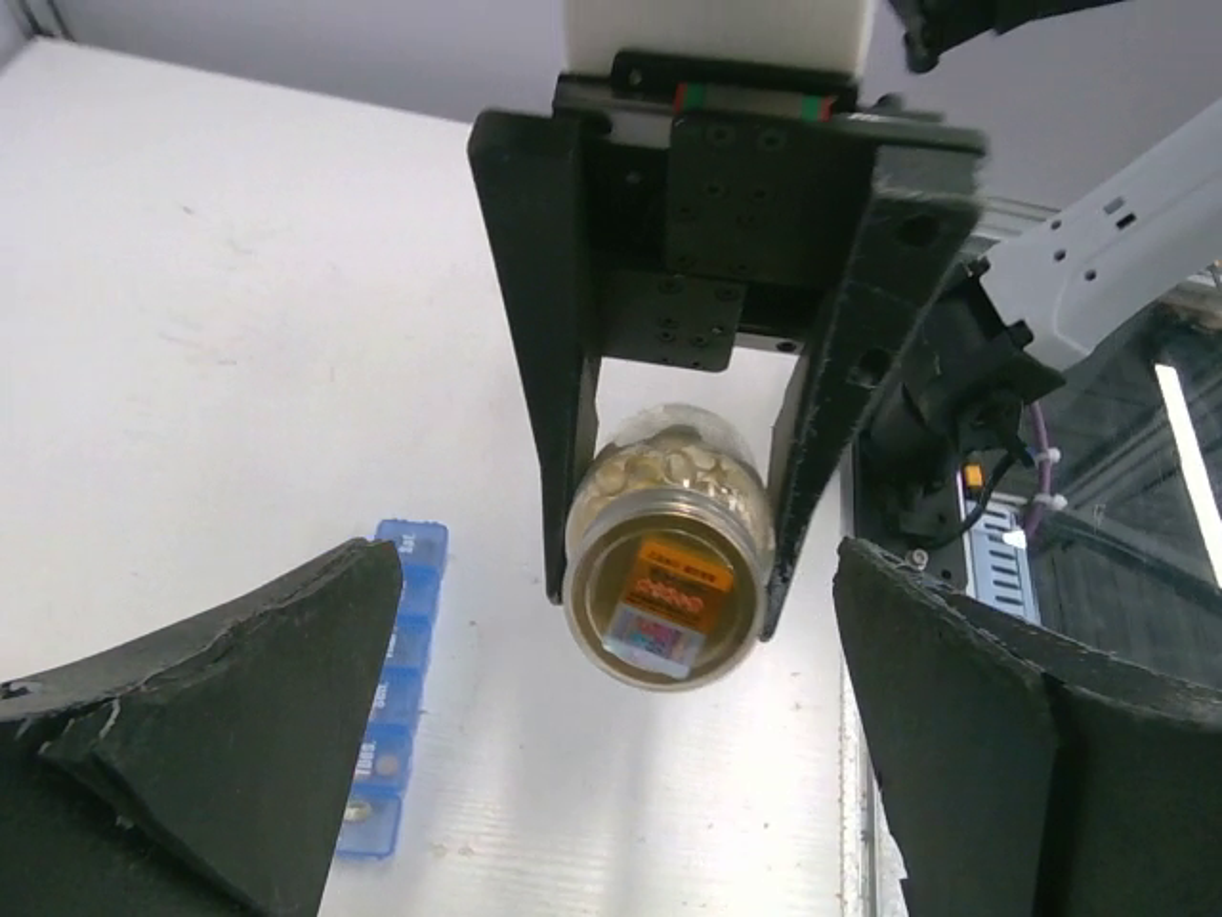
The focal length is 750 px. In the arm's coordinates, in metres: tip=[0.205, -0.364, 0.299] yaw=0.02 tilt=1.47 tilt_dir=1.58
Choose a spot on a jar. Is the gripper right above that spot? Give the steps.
Jar: at (669, 535)
Spot straight below the gripper: (612, 556)
Gap right in the picture ≈ 0.010 m
Gap up in the picture ≈ 0.000 m
Picture right, in the arm's axes = (cos(yaw), sin(yaw)) = (cos(0.02), sin(0.02)) = (1.000, 0.020)
Picture up, in the arm's axes = (-sin(yaw), cos(yaw)) = (-0.020, 1.000)
Move = gap right × picture right + gap up × picture up = 0.010 × (1.000, 0.020) + 0.000 × (-0.020, 1.000) = (0.010, 0.000) m
Target = tip + move = (0.205, -0.364) + (0.010, 0.000) = (0.215, -0.364) m
Length of the move = √(0.010² + 0.000²) = 0.010 m
Lined up (within 0.02 m)? 0.010 < 0.02, so yes
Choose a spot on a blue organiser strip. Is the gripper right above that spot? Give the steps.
Blue organiser strip: at (384, 763)
Spot straight below the gripper: (612, 556)
Gap right in the picture ≈ -0.084 m
Gap up in the picture ≈ 0.011 m, after correcting for the viewing angle (in raw pixels, the point is below the landing spot)
Picture right, in the arm's axes = (cos(yaw), sin(yaw)) = (cos(0.02), sin(0.02)) = (1.000, 0.020)
Picture up, in the arm's axes = (-sin(yaw), cos(yaw)) = (-0.020, 1.000)
Move = gap right × picture right + gap up × picture up = -0.084 × (1.000, 0.020) + 0.011 × (-0.020, 1.000) = (-0.084, 0.009) m
Target = tip + move = (0.205, -0.364) + (-0.084, 0.009) = (0.121, -0.355) m
Length of the move = √((-0.084)² + 0.009²) = 0.084 m
Lined up (within 0.02 m)? 0.084 ≥ 0.02, so no
